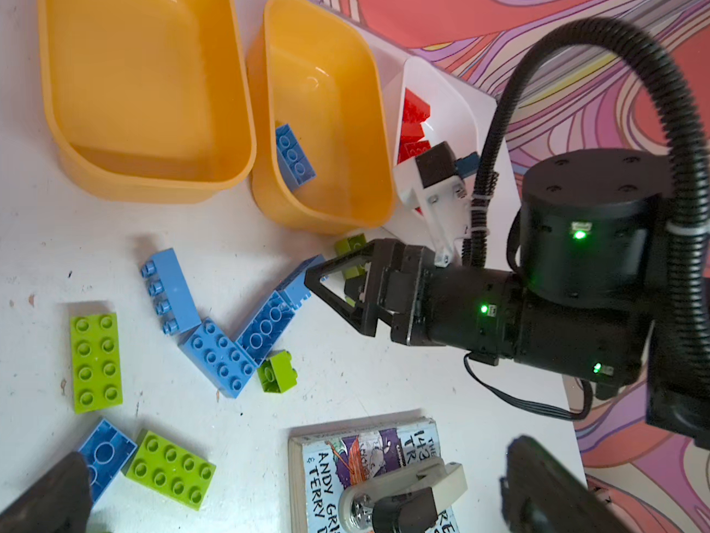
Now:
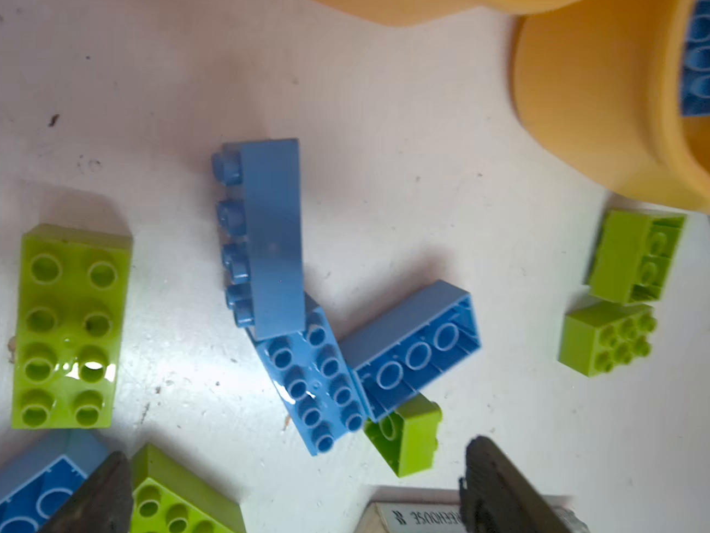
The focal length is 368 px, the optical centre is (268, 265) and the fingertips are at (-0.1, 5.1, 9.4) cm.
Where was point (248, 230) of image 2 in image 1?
[164, 286]
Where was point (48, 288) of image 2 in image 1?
[84, 334]
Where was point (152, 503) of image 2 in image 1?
[154, 443]
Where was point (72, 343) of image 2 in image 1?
[98, 361]
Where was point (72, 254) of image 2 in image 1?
[93, 318]
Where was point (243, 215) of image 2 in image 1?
[161, 284]
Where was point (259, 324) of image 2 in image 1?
[180, 327]
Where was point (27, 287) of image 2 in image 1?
[74, 337]
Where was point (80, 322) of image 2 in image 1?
[100, 348]
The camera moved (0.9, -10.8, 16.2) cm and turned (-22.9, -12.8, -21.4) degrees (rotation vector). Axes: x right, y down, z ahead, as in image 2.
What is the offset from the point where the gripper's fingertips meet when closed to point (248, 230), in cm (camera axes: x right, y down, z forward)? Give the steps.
Match in image 1: (164, 286)
Lens distortion: small
Corrected for the turn = (164, 286) rotated by (22.9, 12.8, 21.4) degrees = (271, 112)
Disparity in y = 112 - 230 = -118 px
Pixels from centre = 112 - 265 = -153 px
Depth = (focal length × move down - pixels from centre × move ahead) / disparity = (368 × (-10.8) - (-153) × 16.2) / (-118) = (-3974.4 - (-2478.6)) / (-118) = -1495.8 / (-118) = 12.7 cm
Right of the camera = (x - centre x) × depth / focal length = (248 - 268) × 12.7 / 368 = -0.7 cm
Down from the camera = (y - centre y) × depth / focal length = (230 - 265) × 12.7 / 368 = -1.2 cm
From the fingertips = (right, down, depth) - fingertips = (-0.7, -1.2, 12.7) - (-0.1, 5.1, 9.4) = (-0.6, -6.3, 3.3) cm
Between the fingers? no
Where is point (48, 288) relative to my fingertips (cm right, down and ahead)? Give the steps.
Match in image 1: (84, 334)
Lens distortion: small
Corrected for the turn = (84, 334) rotated by (22.9, 12.8, 21.4) degrees = (187, 133)
Disparity in y = 133 - 288 = -155 px
Pixels from centre = 133 - 265 = -132 px
Depth = (focal length × move down - pixels from centre × move ahead) / disparity = (368 × (-10.8) - (-132) × 16.2) / (-155) = (-3974.4 - (-2138.4)) / (-155) = -1836 / (-155) = 11.8 cm
Right of the camera = (x - centre x) × depth / focal length = (48 - 268) × 11.8 / 368 = -7.1 cm
Down from the camera = (y - centre y) × depth / focal length = (288 - 265) × 11.8 / 368 = 0.7 cm
From the fingertips = (right, down, depth) - fingertips = (-7.1, 0.7, 11.8) - (-0.1, 5.1, 9.4) = (-7.0, -4.4, 2.4) cm
Between the fingers? no
